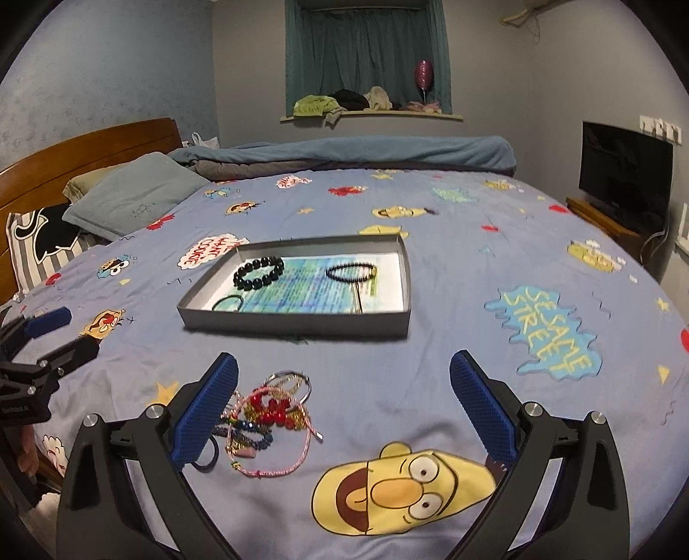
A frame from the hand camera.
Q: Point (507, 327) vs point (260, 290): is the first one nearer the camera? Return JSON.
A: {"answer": true}
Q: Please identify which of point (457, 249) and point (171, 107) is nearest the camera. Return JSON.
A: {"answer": "point (457, 249)"}
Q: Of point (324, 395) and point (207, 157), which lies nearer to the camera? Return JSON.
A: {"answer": "point (324, 395)"}
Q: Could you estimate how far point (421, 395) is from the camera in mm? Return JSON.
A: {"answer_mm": 204}
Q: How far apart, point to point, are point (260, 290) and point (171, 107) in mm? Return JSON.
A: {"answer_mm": 2068}
